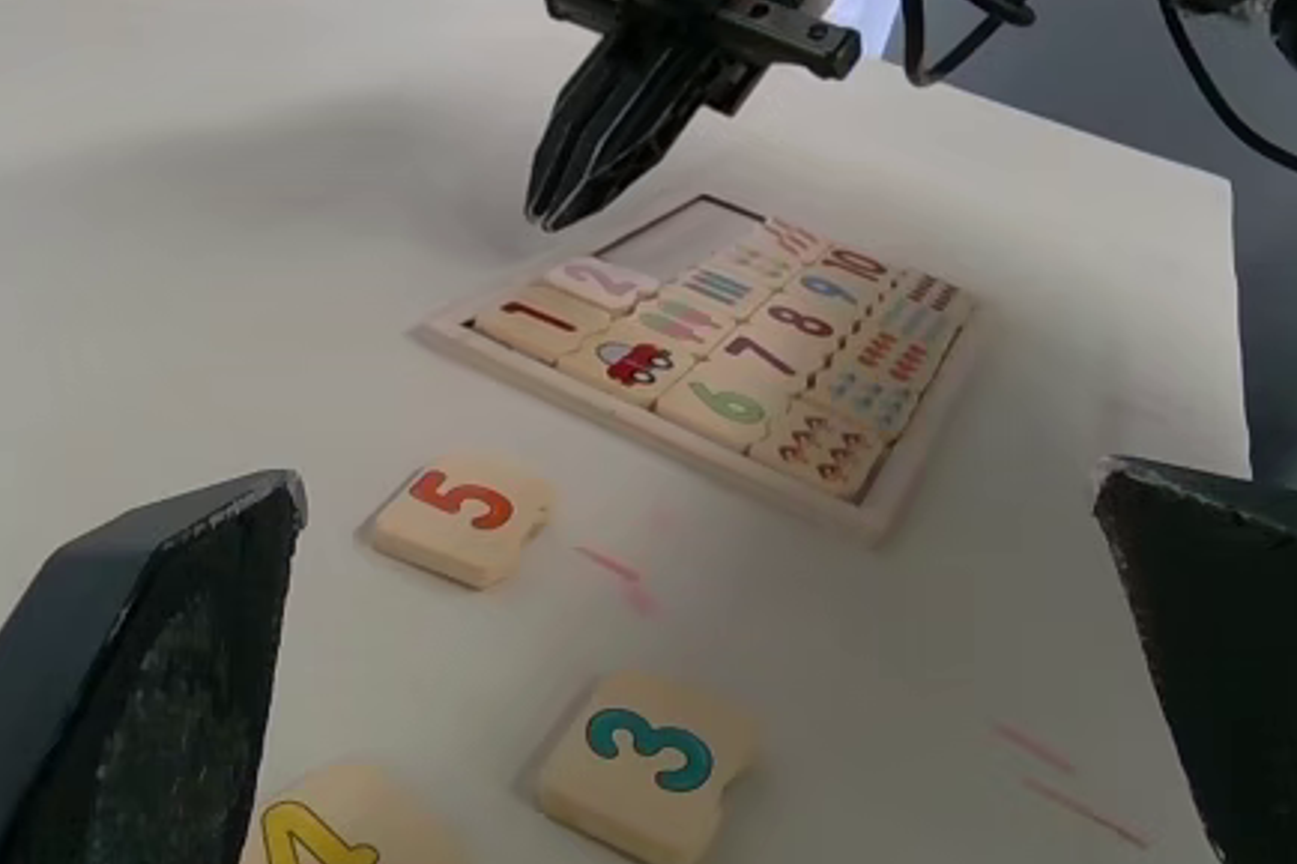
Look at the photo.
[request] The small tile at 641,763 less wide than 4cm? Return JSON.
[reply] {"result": true}
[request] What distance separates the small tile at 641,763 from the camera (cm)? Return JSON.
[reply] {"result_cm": 18.6}
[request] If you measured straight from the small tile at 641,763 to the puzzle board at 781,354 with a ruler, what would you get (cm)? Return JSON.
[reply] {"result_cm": 17.2}
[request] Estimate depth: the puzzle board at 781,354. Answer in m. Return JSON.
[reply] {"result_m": 0.337}
